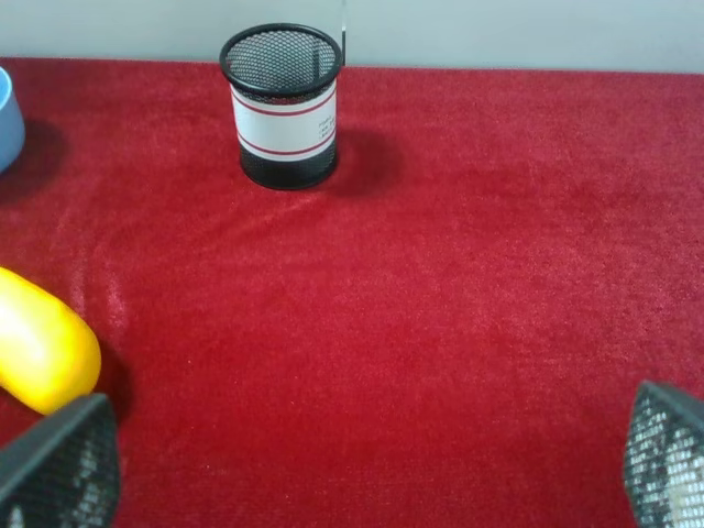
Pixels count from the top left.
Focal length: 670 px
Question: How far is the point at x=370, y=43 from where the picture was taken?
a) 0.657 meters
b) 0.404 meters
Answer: a) 0.657 meters

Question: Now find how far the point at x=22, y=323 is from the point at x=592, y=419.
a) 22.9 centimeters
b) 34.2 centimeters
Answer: b) 34.2 centimeters

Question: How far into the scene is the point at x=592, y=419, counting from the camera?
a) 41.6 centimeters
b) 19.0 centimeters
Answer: a) 41.6 centimeters

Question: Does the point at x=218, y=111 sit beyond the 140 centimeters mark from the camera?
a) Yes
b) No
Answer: b) No

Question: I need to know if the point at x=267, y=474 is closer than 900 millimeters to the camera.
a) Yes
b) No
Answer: a) Yes

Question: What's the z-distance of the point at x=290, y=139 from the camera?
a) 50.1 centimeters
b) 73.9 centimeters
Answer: a) 50.1 centimeters

